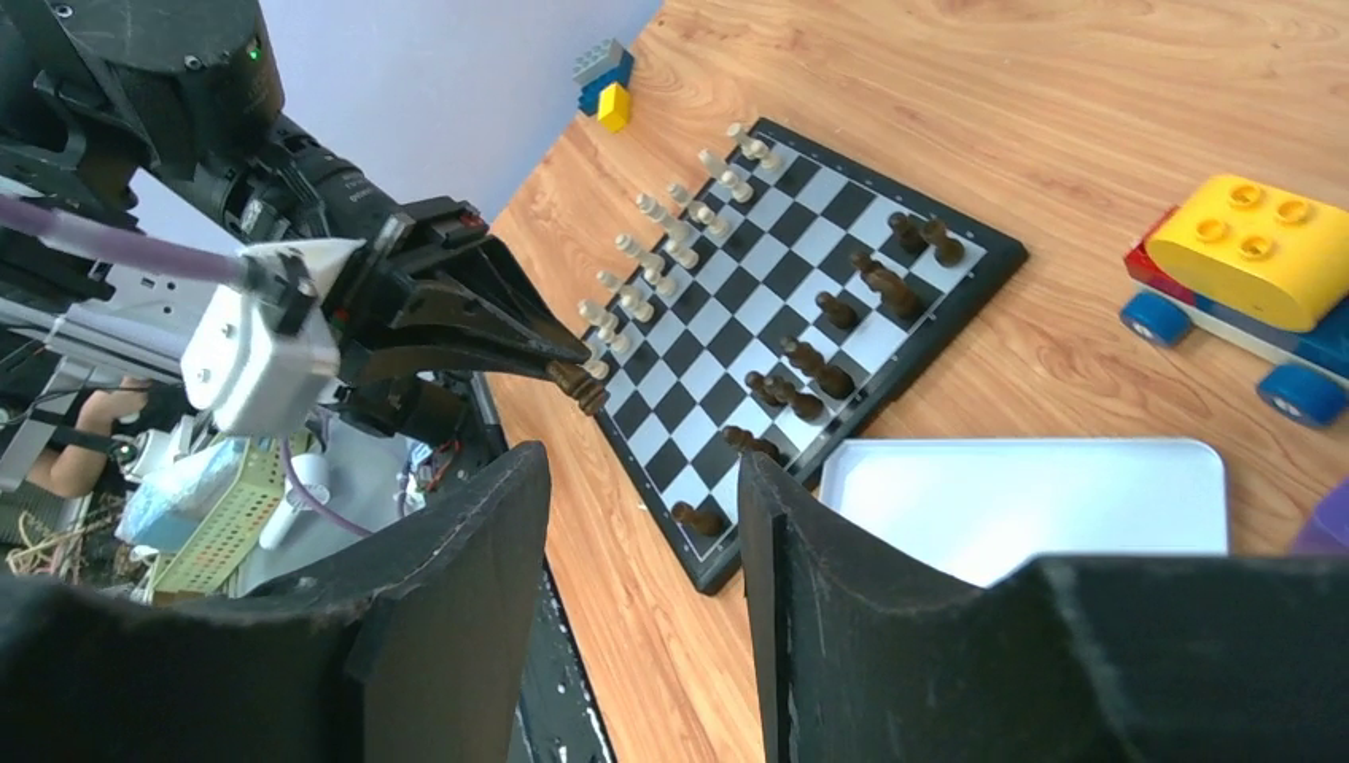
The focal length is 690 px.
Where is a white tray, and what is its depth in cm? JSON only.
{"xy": [980, 504], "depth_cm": 35.1}
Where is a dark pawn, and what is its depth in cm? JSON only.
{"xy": [934, 229], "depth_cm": 38.4}
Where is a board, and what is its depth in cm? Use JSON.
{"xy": [812, 218], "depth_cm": 49.5}
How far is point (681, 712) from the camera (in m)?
0.42
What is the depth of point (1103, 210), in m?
0.37
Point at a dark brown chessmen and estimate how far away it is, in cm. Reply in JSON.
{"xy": [705, 523], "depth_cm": 43.6}
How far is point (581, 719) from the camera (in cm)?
47.2
